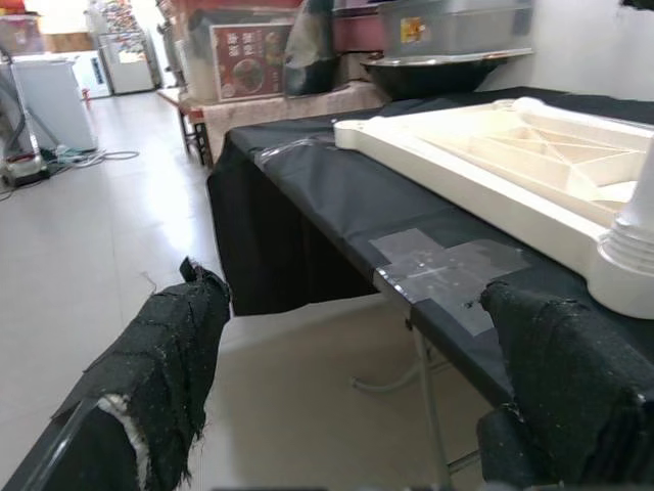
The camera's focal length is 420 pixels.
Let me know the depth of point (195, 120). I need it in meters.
approximately 1.195 m
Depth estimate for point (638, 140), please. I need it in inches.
approximately 22.9 in
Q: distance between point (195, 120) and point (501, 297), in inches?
approximately 48.7 in
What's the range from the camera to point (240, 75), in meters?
approximately 1.189 m
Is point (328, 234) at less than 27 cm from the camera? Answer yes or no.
no
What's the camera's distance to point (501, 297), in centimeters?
approximately 10.0 cm
